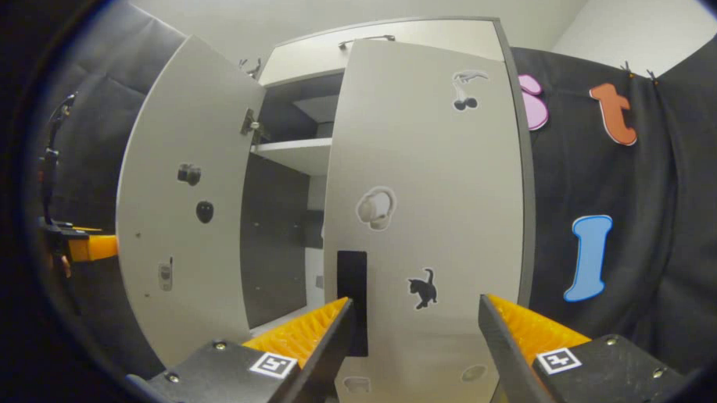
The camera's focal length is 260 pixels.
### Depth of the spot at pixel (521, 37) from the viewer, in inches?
54.0 inches.

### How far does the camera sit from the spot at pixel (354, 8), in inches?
52.5 inches.

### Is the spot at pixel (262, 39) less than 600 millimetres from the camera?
No.

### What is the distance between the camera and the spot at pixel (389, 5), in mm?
1276 millimetres.

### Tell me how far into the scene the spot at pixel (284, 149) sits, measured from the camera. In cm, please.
49.8 centimetres.

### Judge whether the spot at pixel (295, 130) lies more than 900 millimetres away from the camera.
No.

